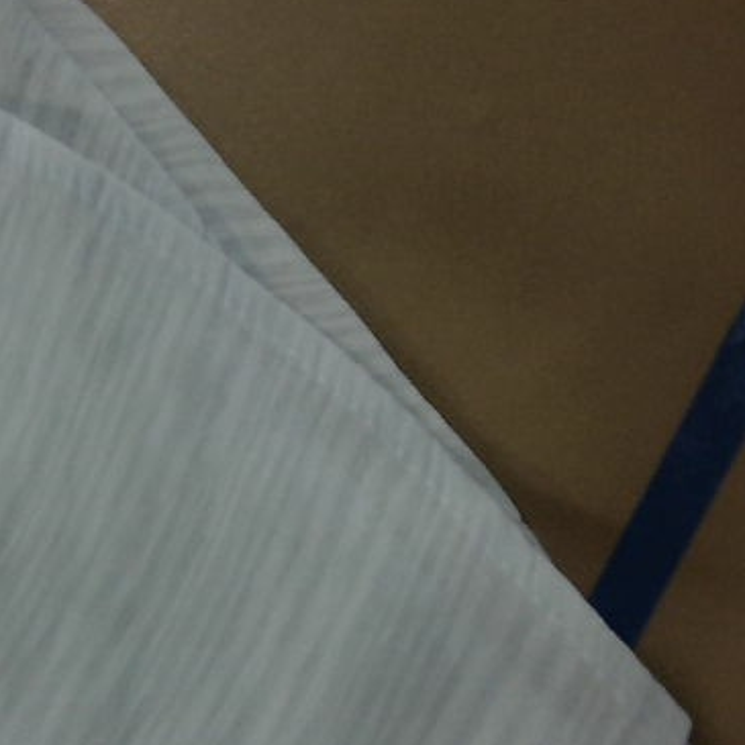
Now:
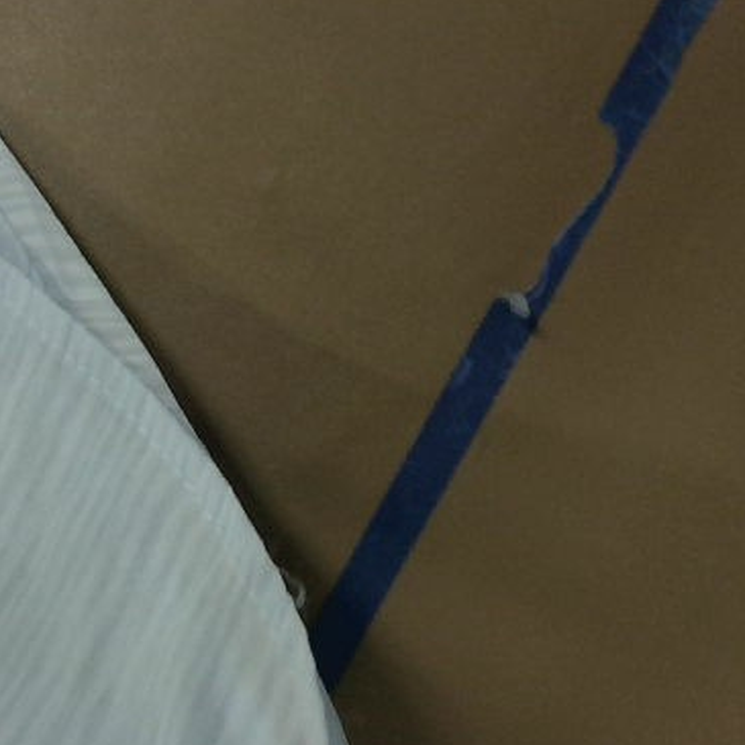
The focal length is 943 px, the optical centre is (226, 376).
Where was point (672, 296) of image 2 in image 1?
out of view
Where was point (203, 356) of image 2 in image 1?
[415, 322]
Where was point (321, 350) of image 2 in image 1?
[562, 308]
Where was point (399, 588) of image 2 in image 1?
[676, 591]
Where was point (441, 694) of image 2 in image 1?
[738, 718]
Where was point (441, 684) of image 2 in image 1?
[737, 705]
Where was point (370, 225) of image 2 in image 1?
[615, 154]
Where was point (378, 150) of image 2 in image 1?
[620, 63]
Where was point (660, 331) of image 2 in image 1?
out of view
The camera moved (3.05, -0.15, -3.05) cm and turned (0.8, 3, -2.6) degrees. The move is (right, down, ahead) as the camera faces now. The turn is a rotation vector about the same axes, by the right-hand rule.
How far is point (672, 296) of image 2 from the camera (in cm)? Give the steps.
In image 1: out of view, so can't triangulate
Depth ≈ 18.9 cm
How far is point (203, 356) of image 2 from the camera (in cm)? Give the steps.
In image 1: (415, 322)
Lens distortion: small
With the camera's turn undone = (415, 322) rotated by (-0.8, -3, 2.6) degrees = (366, 343)
Disparity in x = 366 − 203 = 163 px
Pixels from centre = 366 − 226 = 140 px
Depth = (focal length × move right − pixels from centre × move ahead) / disparity = (943 × 3.05 − 140 × (-3.05)) / 163 = (2876.15 − (-427)) / 163 = 3303.15 / 163 = 20.3 cm
